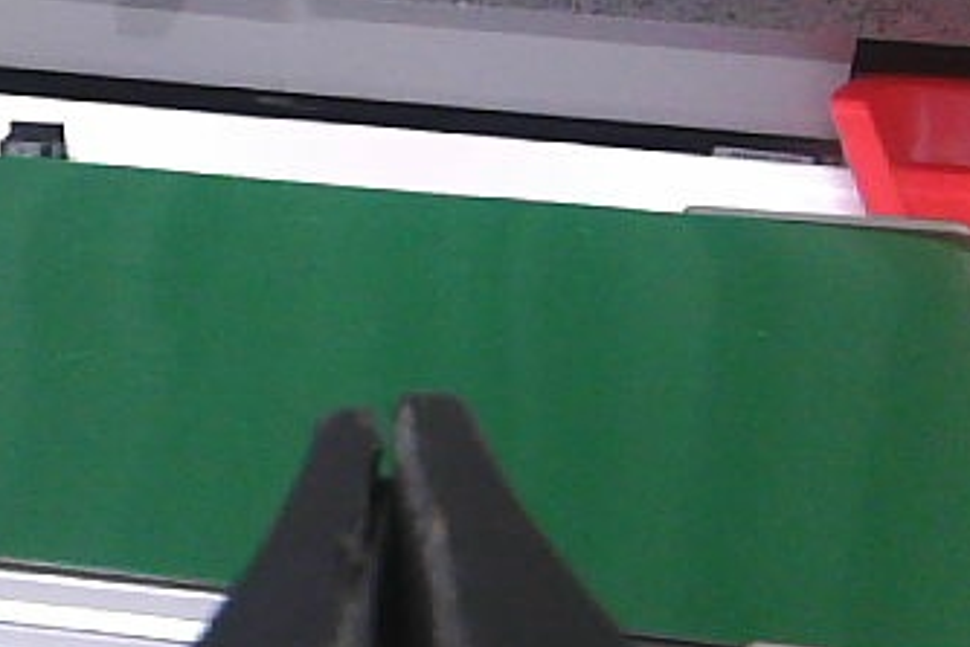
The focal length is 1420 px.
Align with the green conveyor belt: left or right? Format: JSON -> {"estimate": "right"}
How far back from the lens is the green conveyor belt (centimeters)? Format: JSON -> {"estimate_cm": 30.0}
